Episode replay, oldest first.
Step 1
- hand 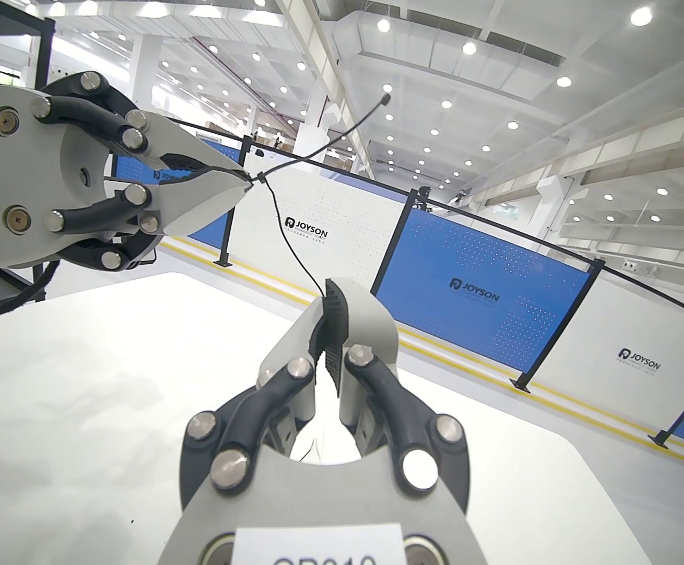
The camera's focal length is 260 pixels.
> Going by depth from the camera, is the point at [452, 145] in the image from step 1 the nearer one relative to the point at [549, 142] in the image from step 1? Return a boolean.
false
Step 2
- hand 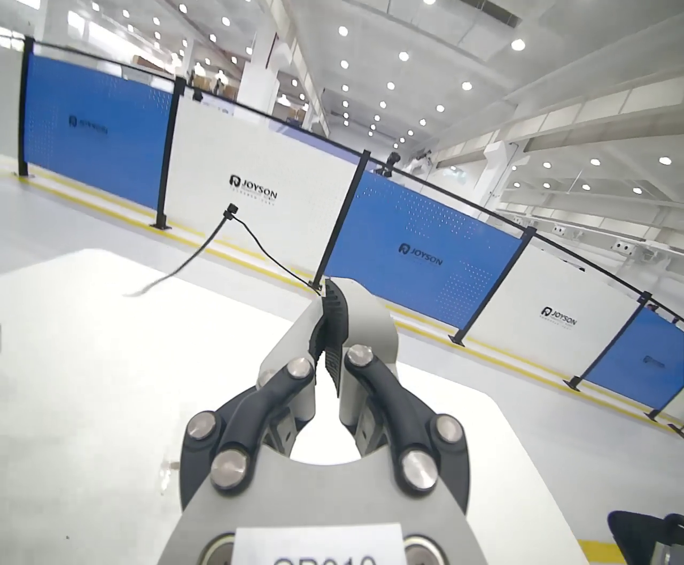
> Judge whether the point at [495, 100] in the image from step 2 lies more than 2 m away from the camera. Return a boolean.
true
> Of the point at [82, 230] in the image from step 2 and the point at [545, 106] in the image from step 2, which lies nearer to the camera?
The point at [82, 230] in the image from step 2 is closer.
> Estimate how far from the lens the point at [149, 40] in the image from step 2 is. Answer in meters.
About 5.13 m.
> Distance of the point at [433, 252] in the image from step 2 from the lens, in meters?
Roughly 2.14 m from the viewpoint.
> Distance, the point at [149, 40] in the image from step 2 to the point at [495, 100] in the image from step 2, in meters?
Looks like 7.32 m.
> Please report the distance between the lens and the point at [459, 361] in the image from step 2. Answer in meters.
Close to 2.09 m.
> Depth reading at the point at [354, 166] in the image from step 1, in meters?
It's 6.71 m away.
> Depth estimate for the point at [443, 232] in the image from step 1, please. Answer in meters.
Its depth is about 1.97 m.
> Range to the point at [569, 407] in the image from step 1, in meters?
Depth: 1.94 m.
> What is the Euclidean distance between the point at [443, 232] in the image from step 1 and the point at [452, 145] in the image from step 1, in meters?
5.20 m or so.
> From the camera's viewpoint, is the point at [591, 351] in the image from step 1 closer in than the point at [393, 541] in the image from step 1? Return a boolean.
false
